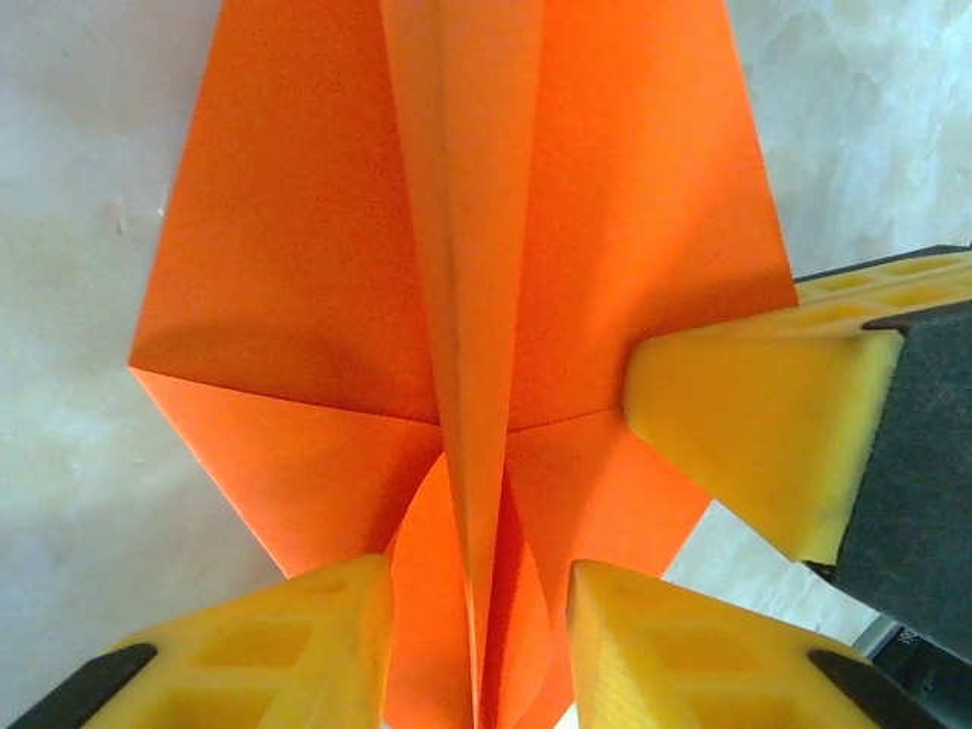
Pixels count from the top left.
In the plane at right angles to the fingers, the tool must move to align with the paper plane near (304, 258) by 2.6 cm to the left and 4.8 cm up.
In the pointing direction, the distance still to close between the jaws and the paper plane near (304, 258) is 1.5 cm.
